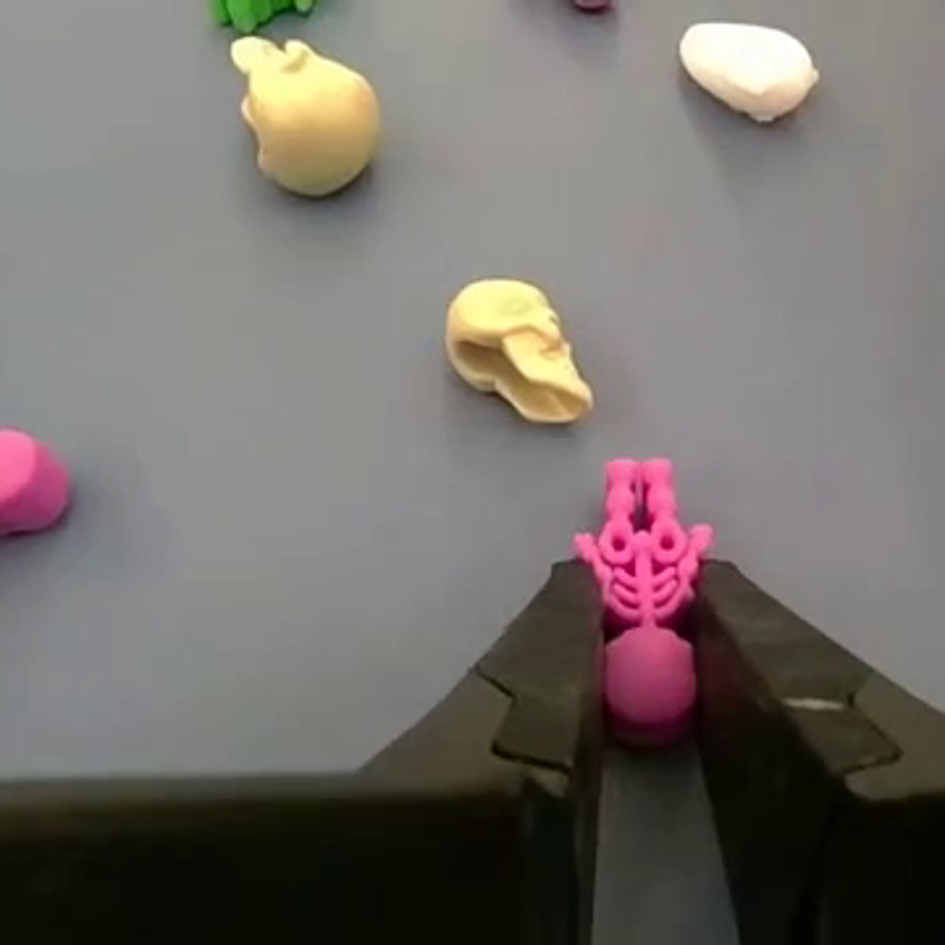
Question: Estimate the cream skull's real width, not how big it looks in the image. (Unit: metres)
Answer: 0.016 metres.

Question: Straight-line distance, the cream skull near (518,353) to the pink skeleton near (647,591)?
[a] 0.013 metres [b] 0.037 metres [c] 0.022 metres [d] 0.062 metres
Answer: b

